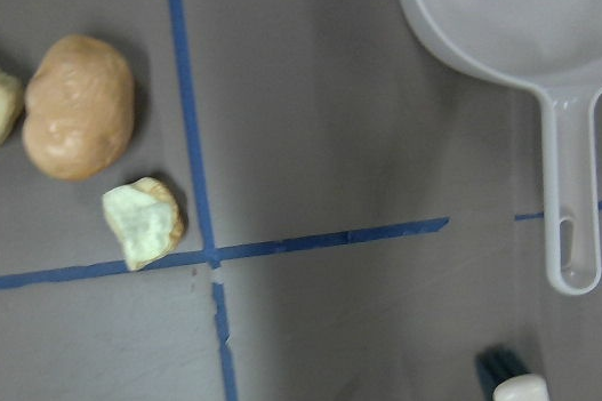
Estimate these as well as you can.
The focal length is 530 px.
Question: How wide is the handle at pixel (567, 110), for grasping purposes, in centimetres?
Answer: 3.2 cm

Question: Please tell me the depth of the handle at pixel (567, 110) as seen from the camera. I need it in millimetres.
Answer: 344 mm

